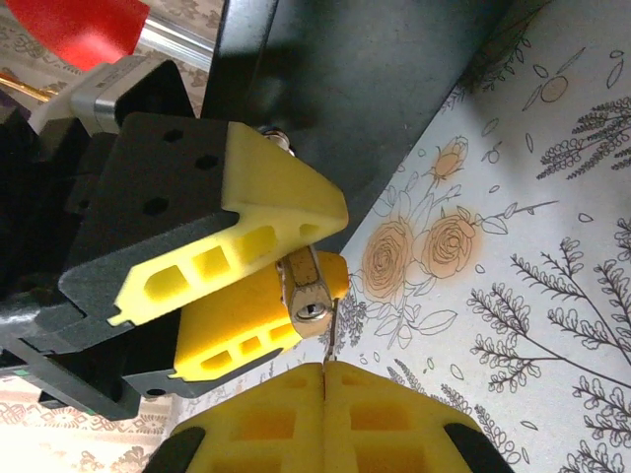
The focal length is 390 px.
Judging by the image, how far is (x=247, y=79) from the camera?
0.14m

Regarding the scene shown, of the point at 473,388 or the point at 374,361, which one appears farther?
the point at 374,361

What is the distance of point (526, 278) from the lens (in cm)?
12.0

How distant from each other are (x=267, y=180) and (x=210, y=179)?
0.54 inches

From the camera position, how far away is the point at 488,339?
4.96 inches

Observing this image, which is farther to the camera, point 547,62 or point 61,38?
point 61,38

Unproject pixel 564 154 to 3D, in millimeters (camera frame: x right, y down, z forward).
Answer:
(77, -26, 119)

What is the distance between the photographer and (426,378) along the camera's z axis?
14.5 cm

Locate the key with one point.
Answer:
(332, 334)

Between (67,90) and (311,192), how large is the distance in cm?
10.9

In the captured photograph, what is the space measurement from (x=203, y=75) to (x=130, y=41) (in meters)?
0.43

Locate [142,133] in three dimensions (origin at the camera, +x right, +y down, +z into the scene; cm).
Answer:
(-4.8, -2.8, 10.5)

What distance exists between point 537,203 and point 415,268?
0.06 m

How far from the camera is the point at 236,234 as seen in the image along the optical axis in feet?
0.29

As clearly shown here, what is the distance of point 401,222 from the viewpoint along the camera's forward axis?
0.611 feet

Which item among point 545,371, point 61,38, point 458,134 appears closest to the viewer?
point 545,371

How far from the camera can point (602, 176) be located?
0.351 feet

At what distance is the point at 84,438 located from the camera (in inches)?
24.31

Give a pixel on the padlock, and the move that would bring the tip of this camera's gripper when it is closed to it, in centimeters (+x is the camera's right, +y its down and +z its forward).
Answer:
(303,288), offset (-0.5, -2.2, 0.5)
